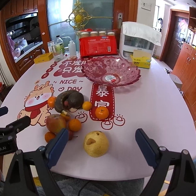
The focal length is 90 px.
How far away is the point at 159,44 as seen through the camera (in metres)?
0.48

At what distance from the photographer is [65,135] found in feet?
0.34

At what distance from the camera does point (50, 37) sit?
2.214 ft

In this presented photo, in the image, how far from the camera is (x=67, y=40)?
0.69m

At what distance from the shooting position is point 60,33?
672 millimetres

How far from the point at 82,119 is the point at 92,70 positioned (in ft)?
0.88

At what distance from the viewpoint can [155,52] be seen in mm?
2587

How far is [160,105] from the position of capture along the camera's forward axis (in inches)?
13.47

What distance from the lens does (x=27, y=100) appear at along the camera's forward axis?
0.38 metres

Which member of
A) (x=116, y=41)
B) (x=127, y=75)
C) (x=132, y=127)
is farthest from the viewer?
(x=116, y=41)

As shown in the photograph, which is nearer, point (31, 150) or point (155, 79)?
point (31, 150)

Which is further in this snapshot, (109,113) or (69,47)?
(69,47)

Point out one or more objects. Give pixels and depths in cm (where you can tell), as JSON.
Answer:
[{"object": "empty pink glass fruit bowl", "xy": [112, 70]}, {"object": "dark avocado", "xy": [75, 100], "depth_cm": 30.5}, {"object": "yellow pear", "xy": [95, 144], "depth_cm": 20.1}, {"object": "tissue box", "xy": [140, 60], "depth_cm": 52.3}, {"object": "blackened banana", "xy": [59, 102], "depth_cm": 30.4}, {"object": "red apple", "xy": [55, 122], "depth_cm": 23.4}]

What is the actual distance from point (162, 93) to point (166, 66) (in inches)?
111.30

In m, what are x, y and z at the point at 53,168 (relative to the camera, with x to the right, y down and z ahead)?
(-0.139, 0.209, 0.192)

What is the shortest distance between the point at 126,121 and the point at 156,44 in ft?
1.96

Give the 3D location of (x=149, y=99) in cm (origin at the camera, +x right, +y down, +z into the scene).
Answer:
(23.0, 0.4, 36.6)

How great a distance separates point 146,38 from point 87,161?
28.58 inches
